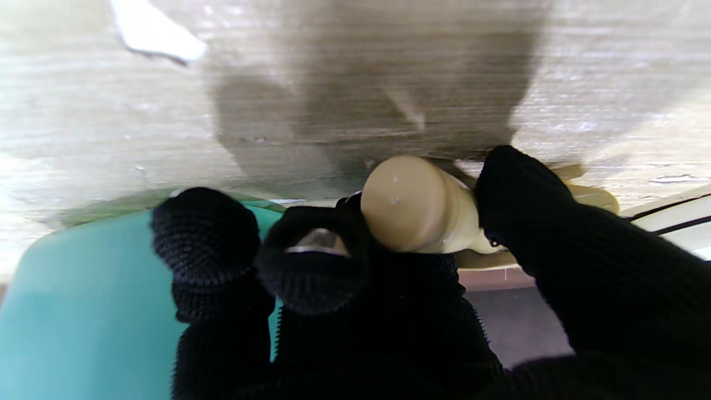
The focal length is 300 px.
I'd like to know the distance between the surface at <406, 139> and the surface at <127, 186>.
about 9.9 cm

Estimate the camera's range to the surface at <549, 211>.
about 6.8 cm

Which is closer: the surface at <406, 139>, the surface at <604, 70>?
the surface at <604, 70>

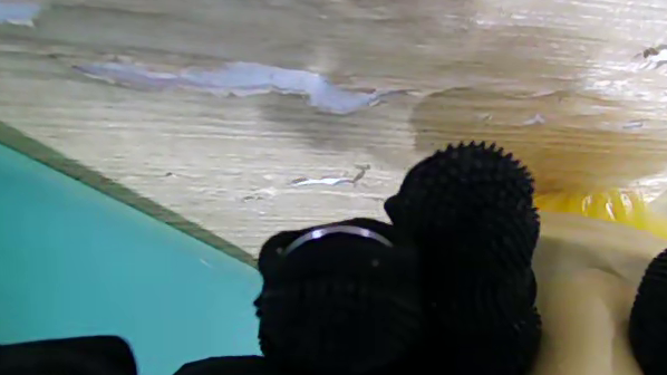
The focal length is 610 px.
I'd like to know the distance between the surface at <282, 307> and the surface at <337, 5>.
about 6.1 cm

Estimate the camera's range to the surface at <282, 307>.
about 6.4 cm

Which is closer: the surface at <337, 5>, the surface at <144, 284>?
the surface at <337, 5>

